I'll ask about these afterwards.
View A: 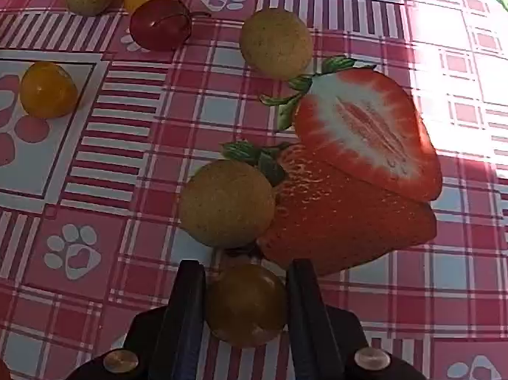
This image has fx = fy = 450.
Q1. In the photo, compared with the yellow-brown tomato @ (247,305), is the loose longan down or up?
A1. up

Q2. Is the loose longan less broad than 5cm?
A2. yes

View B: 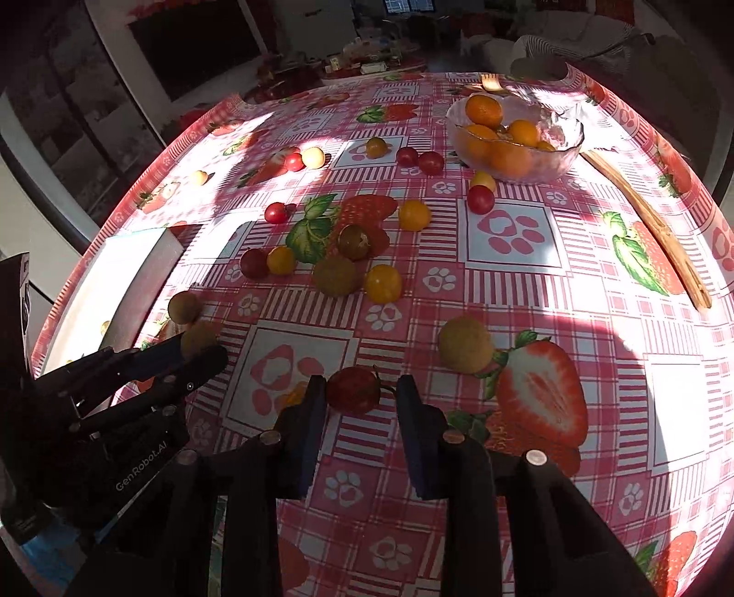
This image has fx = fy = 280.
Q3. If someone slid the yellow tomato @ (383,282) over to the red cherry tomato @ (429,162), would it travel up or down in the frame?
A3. up

